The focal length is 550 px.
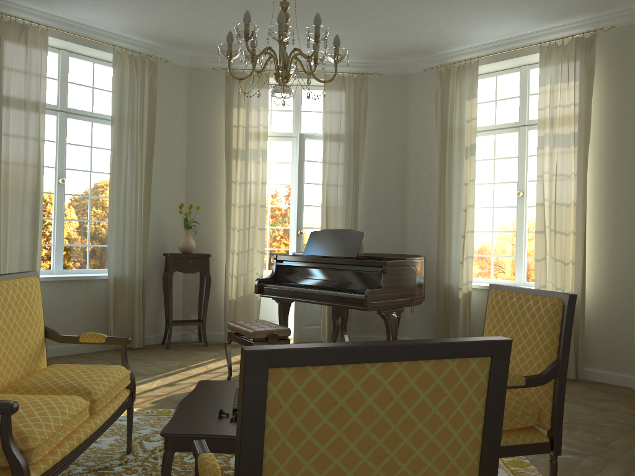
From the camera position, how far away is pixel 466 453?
1.35 m

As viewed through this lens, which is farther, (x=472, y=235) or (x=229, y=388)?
(x=472, y=235)

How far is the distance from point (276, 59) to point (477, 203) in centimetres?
425

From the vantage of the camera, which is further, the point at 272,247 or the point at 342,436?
the point at 272,247

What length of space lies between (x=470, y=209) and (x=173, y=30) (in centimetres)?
387

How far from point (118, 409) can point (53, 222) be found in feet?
12.7

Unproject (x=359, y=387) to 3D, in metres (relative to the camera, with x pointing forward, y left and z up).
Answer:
(1.23, -0.09, -0.33)

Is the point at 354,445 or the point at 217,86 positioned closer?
the point at 354,445

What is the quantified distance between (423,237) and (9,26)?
5030 mm

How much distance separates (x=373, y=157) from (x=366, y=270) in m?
2.51

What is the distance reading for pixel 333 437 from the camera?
123 centimetres

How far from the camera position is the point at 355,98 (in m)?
6.93

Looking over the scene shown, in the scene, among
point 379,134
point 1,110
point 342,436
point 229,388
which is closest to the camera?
point 342,436

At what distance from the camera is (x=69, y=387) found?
2714 millimetres

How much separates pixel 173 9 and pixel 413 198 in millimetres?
3522

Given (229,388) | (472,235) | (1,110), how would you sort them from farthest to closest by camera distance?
(472,235)
(1,110)
(229,388)

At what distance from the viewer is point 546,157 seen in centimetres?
573

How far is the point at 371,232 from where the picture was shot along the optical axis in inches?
279

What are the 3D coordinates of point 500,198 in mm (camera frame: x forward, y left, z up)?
(6511, -2169, 474)

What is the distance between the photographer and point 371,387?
4.07ft

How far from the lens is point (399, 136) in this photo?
23.3 ft

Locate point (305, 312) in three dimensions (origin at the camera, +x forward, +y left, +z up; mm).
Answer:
(7117, 156, -967)

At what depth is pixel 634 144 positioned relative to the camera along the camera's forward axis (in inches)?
207
